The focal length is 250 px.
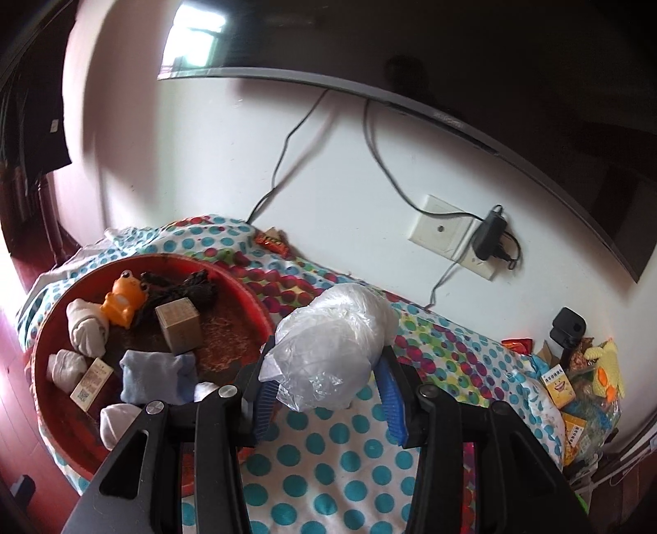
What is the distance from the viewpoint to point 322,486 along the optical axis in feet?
0.624

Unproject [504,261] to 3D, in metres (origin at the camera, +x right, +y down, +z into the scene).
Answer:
(0.316, -0.031, 0.371)

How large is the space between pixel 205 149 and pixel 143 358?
42.9cm

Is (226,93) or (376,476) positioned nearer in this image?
(376,476)

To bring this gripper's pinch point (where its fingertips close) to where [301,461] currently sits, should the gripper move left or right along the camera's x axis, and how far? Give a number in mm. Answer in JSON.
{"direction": "left", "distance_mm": 27}

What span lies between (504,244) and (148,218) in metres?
0.866

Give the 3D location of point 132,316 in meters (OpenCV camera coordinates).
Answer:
(-0.242, 0.047, 0.245)

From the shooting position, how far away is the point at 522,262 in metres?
0.360

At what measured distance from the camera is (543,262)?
0.342m

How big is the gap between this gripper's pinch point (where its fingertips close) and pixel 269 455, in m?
0.171

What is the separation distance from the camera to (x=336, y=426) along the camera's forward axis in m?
0.250

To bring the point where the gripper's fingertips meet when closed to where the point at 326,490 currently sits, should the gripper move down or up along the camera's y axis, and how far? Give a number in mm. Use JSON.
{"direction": "down", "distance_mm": 173}

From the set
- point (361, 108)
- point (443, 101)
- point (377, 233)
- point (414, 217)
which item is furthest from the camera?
point (377, 233)

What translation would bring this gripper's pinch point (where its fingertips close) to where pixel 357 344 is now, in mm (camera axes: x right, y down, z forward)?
(11, -10, -28)

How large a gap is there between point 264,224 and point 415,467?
1.580 feet

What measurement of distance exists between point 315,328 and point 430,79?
28.7 centimetres

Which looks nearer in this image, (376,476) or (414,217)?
(376,476)

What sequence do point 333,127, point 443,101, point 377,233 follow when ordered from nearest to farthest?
point 443,101 → point 333,127 → point 377,233

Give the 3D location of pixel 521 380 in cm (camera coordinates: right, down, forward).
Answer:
(36.1, 18.8, 34.2)

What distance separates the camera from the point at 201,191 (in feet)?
1.610

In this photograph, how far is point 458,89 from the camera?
0.638ft

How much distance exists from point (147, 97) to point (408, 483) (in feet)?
2.953

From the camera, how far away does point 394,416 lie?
74 mm

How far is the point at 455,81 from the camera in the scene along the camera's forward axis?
19.0 centimetres

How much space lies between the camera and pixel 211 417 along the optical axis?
62 mm

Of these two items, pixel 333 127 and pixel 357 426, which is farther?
pixel 333 127

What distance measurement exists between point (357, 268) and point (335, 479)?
359mm
